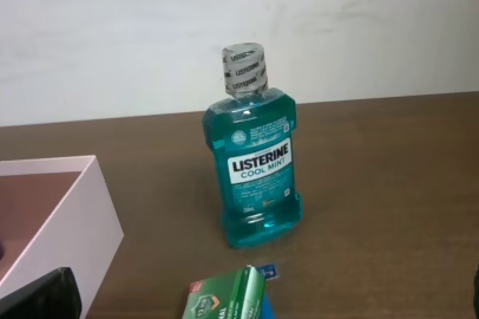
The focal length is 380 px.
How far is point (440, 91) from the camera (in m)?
0.615
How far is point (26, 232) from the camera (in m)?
0.369
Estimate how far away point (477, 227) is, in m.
0.345
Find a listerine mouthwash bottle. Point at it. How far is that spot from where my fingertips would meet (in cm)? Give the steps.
Where the fingertips would meet: pixel (261, 288), depth ≈ 9.5 cm
Listerine mouthwash bottle: pixel (250, 119), depth ≈ 29.0 cm
Forward = object depth − fingertip depth = 29.0 − 9.5 = 19.5 cm
Right of the fingertips ≈ -0.8 cm
Down from the fingertips ≈ -5.6 cm
Total distance = √(forward² + right² + down²) = √(19.5² + (-0.8)² + (-5.6)²) = 20.3 cm
